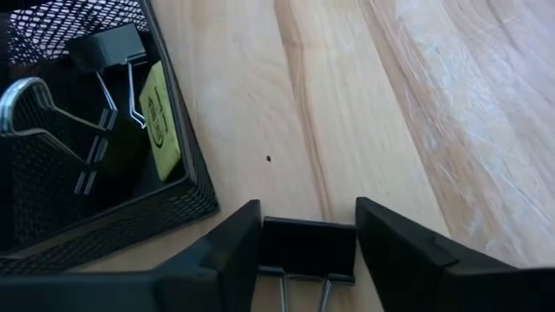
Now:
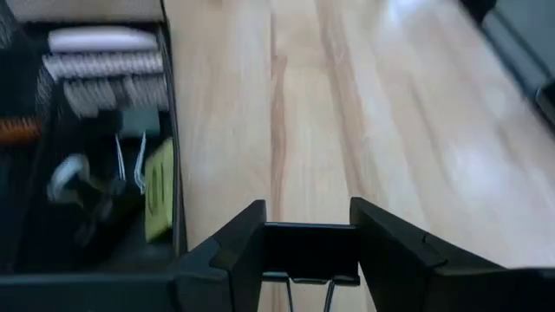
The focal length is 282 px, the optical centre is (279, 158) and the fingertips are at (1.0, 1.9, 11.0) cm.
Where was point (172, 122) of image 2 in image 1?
[156, 44]
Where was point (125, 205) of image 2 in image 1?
[130, 144]
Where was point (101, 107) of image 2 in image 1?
[66, 36]
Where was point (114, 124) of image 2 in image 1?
[90, 56]
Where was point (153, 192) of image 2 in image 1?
[155, 122]
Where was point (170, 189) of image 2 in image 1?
[170, 115]
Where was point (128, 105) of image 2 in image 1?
[98, 26]
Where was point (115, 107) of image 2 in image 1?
[84, 33]
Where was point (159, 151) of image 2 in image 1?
[149, 78]
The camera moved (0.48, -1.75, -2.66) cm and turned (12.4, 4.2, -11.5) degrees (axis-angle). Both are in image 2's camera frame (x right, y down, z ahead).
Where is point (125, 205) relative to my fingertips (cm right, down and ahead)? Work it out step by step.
Match in image 1: (130, 144)
Lens distortion: small
With the camera's turn undone = (130, 144) rotated by (-12.4, -4.2, 11.5) degrees = (102, 173)
Disparity in y = 173 - 205 = -32 px
Pixels from centre = 173 - 158 = 15 px
Depth = (focal length * move down - pixels from centre * move ahead) / disparity = (282 * (-1.75) - 15 * (-2.66)) / (-32) = (-493.5 - (-39.9)) / (-32) = -453.6 / (-32) = 14.2 cm
Right of the camera = (x - centre x) * depth / focal length = (125 - 279) * 14.2 / 282 = -7.8 cm
Down from the camera = (y - centre y) * depth / focal length = (205 - 158) * 14.2 / 282 = 2.4 cm
From the fingertips = (right, down, depth) - fingertips = (-7.8, 2.4, 14.2) - (1.0, 1.9, 11.0) = (-8.8, 0.5, 3.2) cm
If I closed now, would that point be between the fingertips? no
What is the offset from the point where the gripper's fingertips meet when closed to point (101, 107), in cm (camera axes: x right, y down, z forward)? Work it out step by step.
Match in image 1: (66, 36)
Lens distortion: small
With the camera's turn undone = (66, 36) rotated by (-12.4, -4.2, 11.5) degrees = (74, 59)
Disparity in y = 59 - 107 = -48 px
Pixels from centre = 59 - 158 = -99 px
Depth = (focal length * move down - pixels from centre * move ahead) / disparity = (282 * (-1.75) - (-99) * (-2.66)) / (-48) = (-493.5 - 263.34) / (-48) = -756.84 / (-48) = 15.8 cm
Right of the camera = (x - centre x) * depth / focal length = (101 - 279) * 15.8 / 282 = -10.0 cm
Down from the camera = (y - centre y) * depth / focal length = (107 - 158) * 15.8 / 282 = -2.9 cm
From the fingertips = (right, down, depth) - fingertips = (-10.0, -2.9, 15.8) - (1.0, 1.9, 11.0) = (-11.0, -4.8, 4.8) cm
If I closed now, would that point be between the fingertips? no
